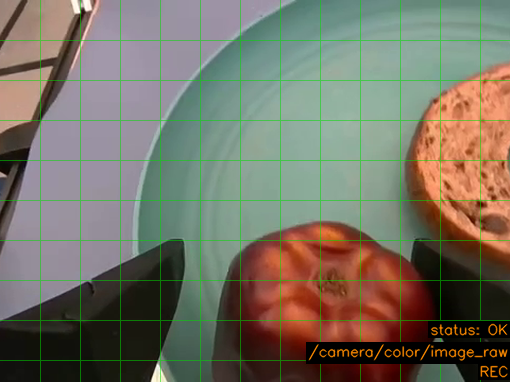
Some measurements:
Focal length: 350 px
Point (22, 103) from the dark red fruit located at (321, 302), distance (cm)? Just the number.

215.8

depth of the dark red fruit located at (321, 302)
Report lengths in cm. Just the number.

7.0

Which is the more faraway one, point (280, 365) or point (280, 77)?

point (280, 77)

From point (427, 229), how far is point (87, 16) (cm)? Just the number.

34.1

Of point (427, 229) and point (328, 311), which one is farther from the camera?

point (427, 229)

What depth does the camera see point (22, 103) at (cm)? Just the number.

178.9

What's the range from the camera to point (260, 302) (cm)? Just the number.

7.1

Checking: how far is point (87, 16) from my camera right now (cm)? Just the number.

31.8

